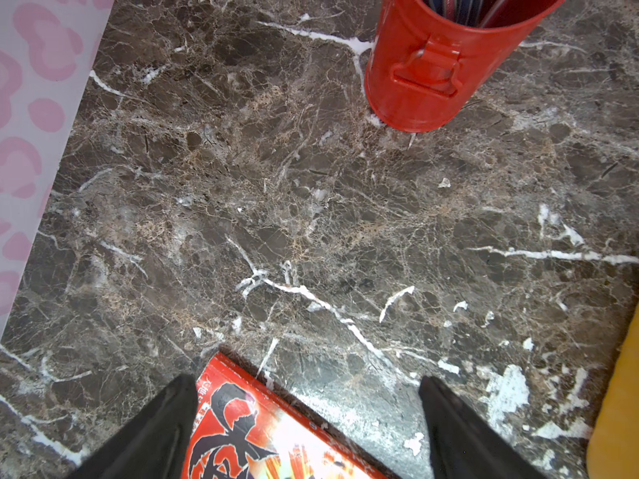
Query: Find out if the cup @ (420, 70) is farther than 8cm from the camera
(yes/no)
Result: yes
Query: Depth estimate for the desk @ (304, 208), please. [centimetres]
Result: 24.8cm
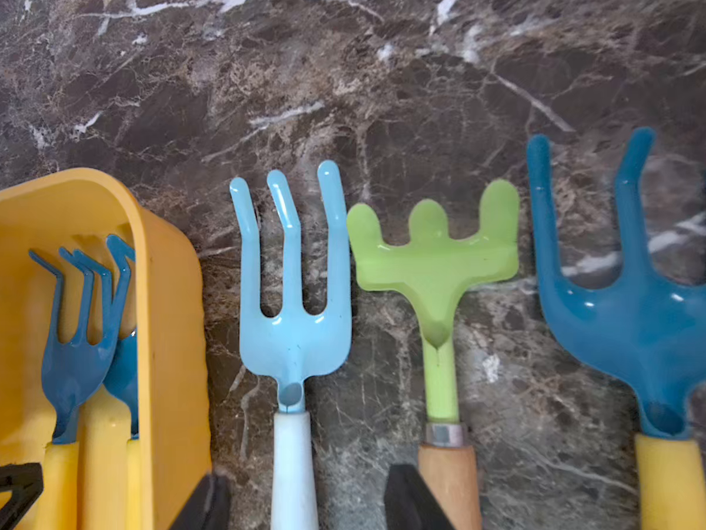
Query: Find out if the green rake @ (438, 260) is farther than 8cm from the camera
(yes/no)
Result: yes
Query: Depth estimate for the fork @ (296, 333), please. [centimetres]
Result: 20.1cm
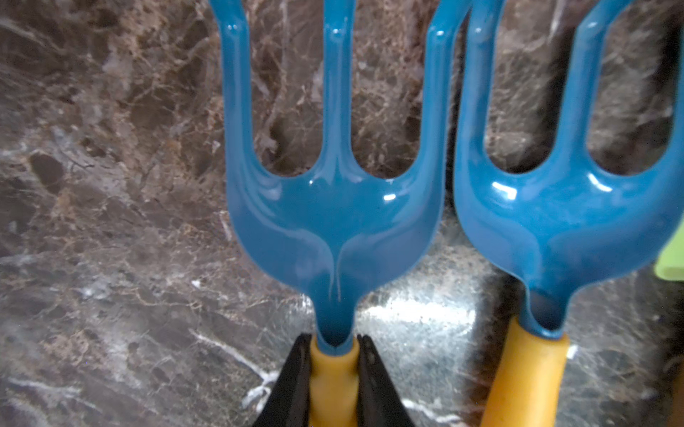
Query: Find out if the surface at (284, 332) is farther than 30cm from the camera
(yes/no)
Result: no
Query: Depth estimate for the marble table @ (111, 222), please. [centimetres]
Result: 10.9cm
